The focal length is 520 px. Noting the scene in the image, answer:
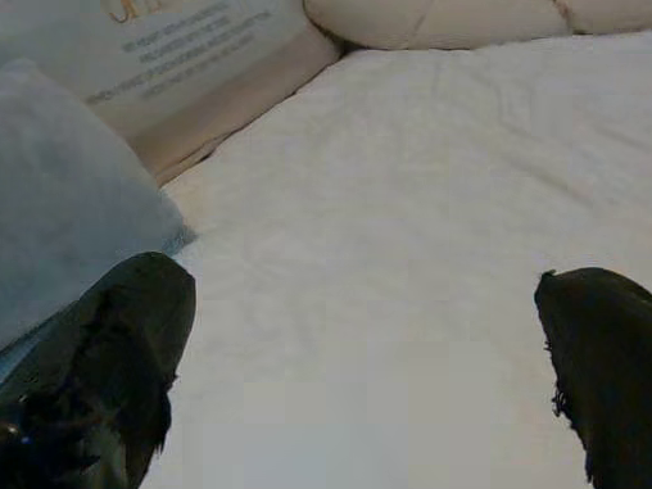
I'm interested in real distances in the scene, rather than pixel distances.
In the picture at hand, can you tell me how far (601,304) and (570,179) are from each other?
0.51 m

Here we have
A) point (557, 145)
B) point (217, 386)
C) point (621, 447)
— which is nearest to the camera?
point (621, 447)

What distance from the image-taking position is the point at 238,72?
83.3 cm

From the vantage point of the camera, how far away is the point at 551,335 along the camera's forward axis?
9.8 cm

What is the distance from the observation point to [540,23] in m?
0.96

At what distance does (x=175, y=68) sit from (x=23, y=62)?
0.21 metres

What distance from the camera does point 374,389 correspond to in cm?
35.6

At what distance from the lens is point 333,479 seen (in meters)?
0.31

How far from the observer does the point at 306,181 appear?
25.10 inches

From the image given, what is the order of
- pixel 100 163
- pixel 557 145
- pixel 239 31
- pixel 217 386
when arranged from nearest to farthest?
pixel 217 386 < pixel 100 163 < pixel 557 145 < pixel 239 31

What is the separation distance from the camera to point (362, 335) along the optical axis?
401mm

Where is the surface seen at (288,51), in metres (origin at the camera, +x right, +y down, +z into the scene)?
(-0.069, -0.350, 0.947)

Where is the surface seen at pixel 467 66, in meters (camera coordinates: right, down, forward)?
(0.245, -0.307, 0.899)

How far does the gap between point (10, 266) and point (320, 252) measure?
260mm

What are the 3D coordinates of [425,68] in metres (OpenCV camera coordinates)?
(0.177, -0.313, 0.928)

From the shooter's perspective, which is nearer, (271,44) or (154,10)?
(154,10)

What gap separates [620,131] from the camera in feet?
2.00

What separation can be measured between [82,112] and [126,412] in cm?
49.6

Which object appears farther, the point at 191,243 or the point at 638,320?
the point at 191,243

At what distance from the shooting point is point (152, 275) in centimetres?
9.1

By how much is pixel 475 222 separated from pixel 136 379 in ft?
1.53

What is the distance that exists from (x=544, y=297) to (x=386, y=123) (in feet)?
2.21

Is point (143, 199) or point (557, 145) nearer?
point (143, 199)
